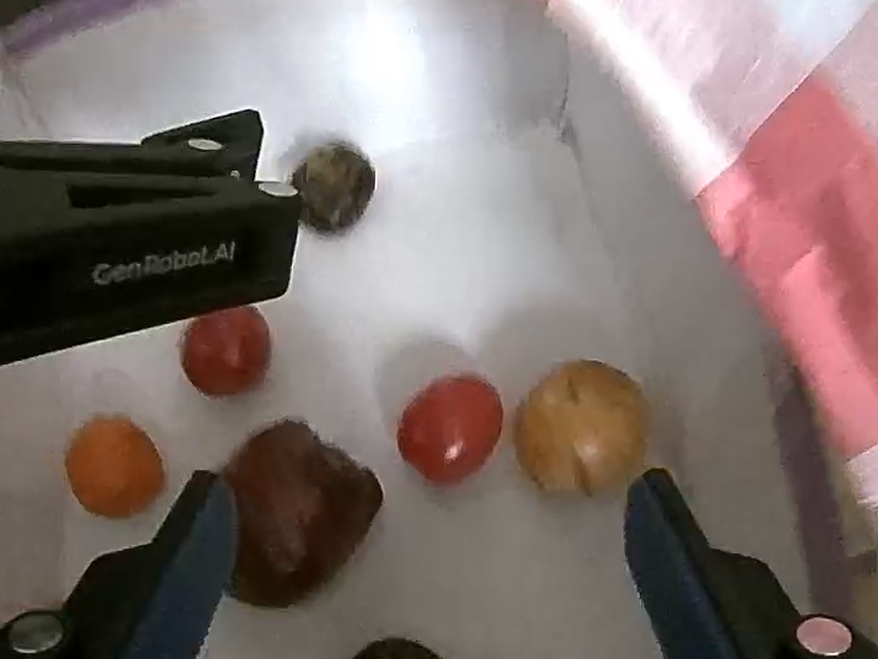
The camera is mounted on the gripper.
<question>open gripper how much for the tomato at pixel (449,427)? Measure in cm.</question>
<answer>About 4.0 cm.</answer>
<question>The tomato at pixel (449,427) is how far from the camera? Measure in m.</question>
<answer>About 0.260 m.</answer>
